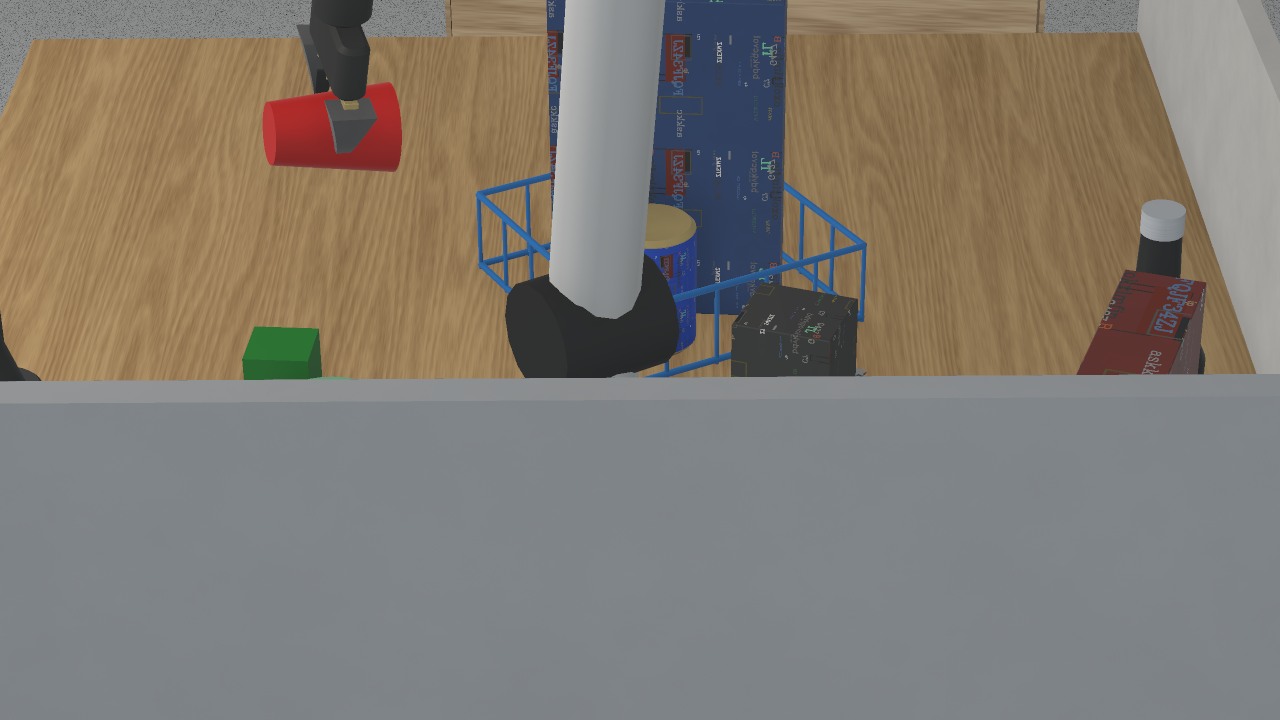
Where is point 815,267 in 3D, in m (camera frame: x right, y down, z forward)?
(0.145, -0.076, 2.506)

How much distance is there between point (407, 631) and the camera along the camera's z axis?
1449mm

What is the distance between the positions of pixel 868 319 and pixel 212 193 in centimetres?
63.0

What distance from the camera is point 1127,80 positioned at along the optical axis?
296.7 cm

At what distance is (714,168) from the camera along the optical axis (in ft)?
8.207

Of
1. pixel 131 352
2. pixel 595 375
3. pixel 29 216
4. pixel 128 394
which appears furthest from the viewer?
pixel 29 216

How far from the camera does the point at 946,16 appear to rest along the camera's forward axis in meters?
3.770

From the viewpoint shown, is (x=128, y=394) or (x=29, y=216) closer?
(x=128, y=394)

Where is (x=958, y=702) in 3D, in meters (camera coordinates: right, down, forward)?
(0.154, 0.166, 1.470)

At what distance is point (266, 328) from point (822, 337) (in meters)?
0.520

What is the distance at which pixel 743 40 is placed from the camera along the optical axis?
244.1cm

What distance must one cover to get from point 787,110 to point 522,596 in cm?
153.0

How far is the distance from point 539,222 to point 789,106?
333mm

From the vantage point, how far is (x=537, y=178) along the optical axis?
2630mm

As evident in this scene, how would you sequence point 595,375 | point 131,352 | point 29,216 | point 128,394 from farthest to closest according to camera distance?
1. point 29,216
2. point 131,352
3. point 595,375
4. point 128,394

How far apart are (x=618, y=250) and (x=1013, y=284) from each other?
52.0cm

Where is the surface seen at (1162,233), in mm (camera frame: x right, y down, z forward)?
(357, -86, 2074)

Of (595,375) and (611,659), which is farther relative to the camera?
(595,375)

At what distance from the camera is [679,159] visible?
2.500 m

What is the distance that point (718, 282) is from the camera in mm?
2555

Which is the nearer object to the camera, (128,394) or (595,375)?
(128,394)

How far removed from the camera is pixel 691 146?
249.3cm

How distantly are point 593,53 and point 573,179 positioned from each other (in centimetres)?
11.0
